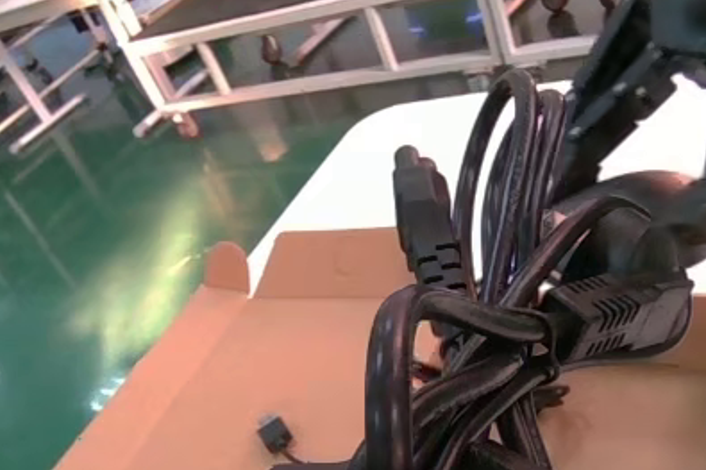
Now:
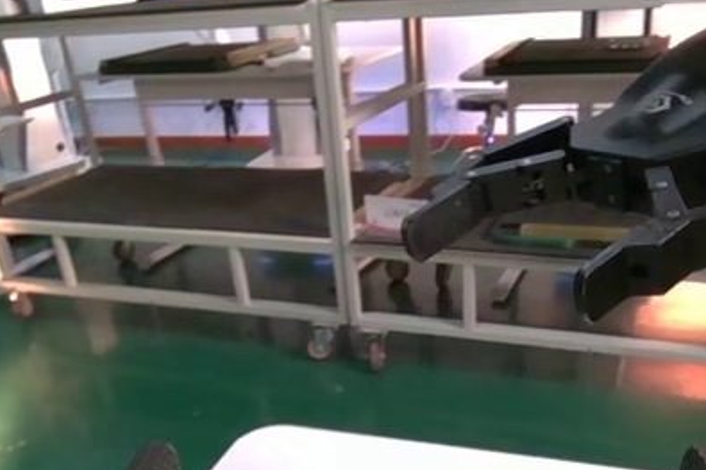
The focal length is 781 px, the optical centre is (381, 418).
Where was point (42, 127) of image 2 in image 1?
out of view
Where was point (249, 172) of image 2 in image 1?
out of view
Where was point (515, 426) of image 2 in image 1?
hidden
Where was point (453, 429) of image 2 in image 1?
hidden
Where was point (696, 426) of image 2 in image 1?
out of view
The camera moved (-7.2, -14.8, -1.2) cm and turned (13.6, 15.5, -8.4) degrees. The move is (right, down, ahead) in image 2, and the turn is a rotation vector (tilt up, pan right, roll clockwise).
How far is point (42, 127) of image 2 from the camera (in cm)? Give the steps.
Match in image 1: out of view, so can't triangulate
Depth ≈ 365.4 cm
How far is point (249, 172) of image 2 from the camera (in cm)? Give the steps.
Match in image 1: out of view, so can't triangulate
Depth ≈ 283.5 cm
